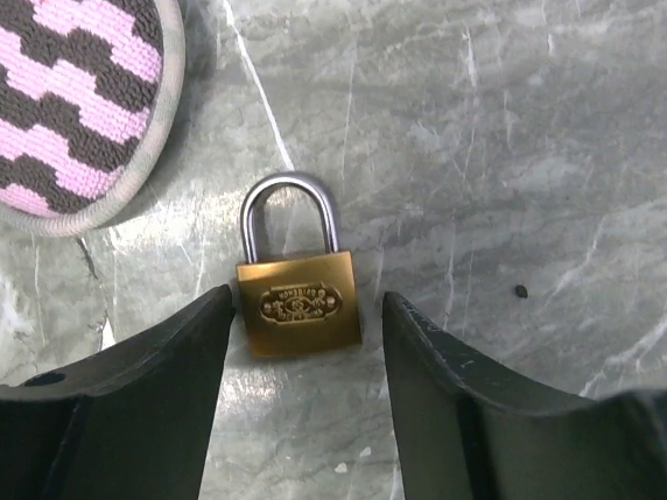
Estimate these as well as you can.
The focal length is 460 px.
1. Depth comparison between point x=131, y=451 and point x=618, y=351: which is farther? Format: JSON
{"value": "point x=618, y=351"}
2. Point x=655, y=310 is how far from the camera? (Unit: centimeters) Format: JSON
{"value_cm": 15.1}
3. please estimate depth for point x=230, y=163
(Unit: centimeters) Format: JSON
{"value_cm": 14.9}
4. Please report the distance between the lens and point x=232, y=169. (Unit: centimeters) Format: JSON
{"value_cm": 14.9}
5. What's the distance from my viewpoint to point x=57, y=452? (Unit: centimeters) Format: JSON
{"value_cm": 5.5}
